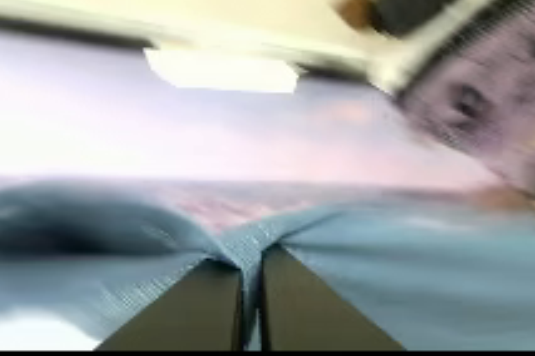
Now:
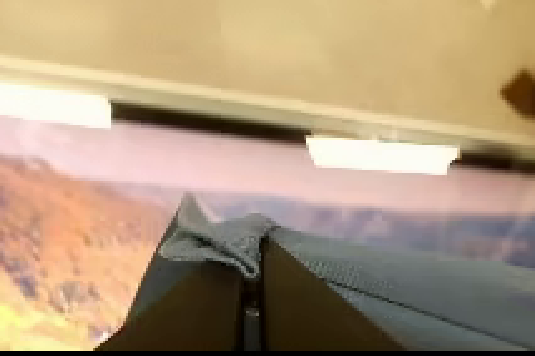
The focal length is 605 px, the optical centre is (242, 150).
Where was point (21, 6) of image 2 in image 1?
out of view
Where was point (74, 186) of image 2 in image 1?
out of view
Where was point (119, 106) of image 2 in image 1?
out of view
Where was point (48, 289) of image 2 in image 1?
out of view
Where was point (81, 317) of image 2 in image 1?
out of view
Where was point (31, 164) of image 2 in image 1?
out of view
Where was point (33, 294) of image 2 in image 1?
out of view
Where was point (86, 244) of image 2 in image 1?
out of view
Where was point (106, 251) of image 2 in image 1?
out of view
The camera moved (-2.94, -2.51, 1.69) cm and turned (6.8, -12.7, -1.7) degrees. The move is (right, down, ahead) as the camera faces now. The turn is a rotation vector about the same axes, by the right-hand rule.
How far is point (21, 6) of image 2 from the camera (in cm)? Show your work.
Match in image 1: out of view, so can't triangulate
Estimated depth ≈ 94.4 cm
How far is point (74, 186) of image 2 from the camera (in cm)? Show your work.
Match in image 1: out of view, so can't triangulate
Estimated depth ≈ 81.1 cm
